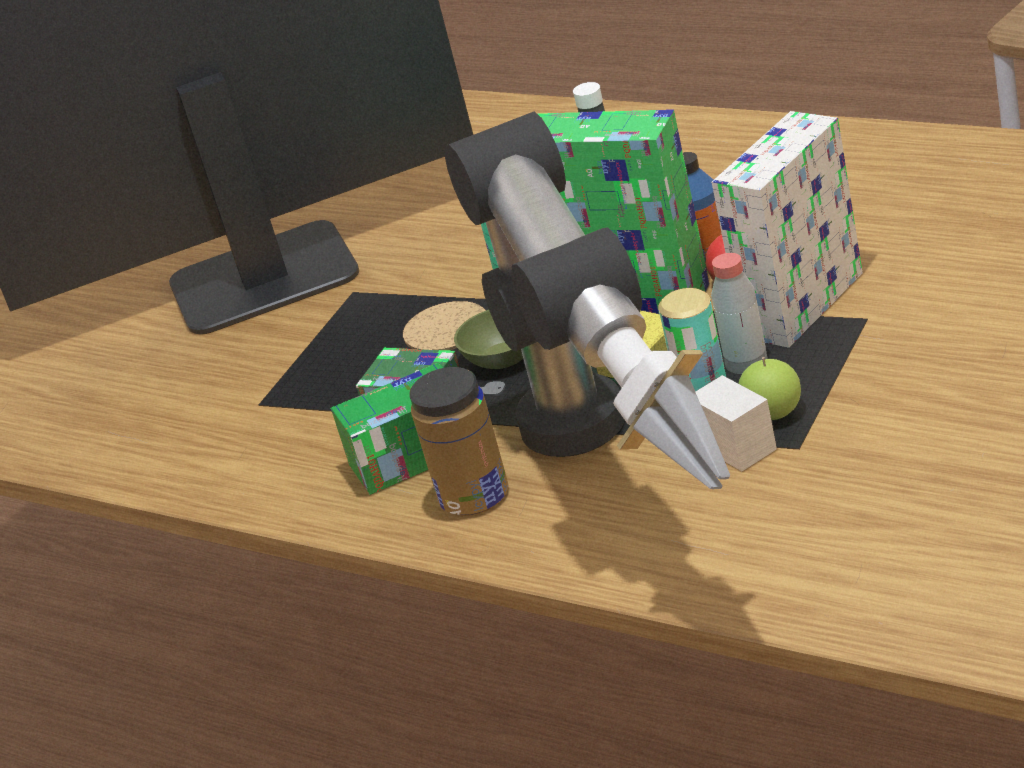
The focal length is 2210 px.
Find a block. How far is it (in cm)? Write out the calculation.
Location: (738, 422)
Endpoints: (722, 375), (758, 460)
Size in the image = √((758 - 722)² + (460 - 375)²) = 92 px
True size ≈ 9.4 cm
Distance = focal length × true size / size in the image = 2210 × 9.4 / 92 = 225.8 cm
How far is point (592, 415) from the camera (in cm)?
225.9
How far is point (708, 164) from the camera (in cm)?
272.3
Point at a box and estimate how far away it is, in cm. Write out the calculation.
Location: (791, 222)
Endpoints: (771, 128), (803, 332)
Size in the image = √((803 - 771)² + (332 - 128)²) = 206 px
True size ≈ 21.9 cm
Distance = focal length × true size / size in the image = 2210 × 21.9 / 206 = 234.9 cm
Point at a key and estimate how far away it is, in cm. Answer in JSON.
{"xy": [493, 388], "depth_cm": 240.2}
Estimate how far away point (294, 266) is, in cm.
272.1
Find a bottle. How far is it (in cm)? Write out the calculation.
Location: (736, 314)
Endpoints: (724, 253), (747, 367)
Size in the image = √((747 - 724)² + (367 - 253)²) = 116 px
True size ≈ 12.6 cm
Distance = focal length × true size / size in the image = 2210 × 12.6 / 116 = 240.1 cm
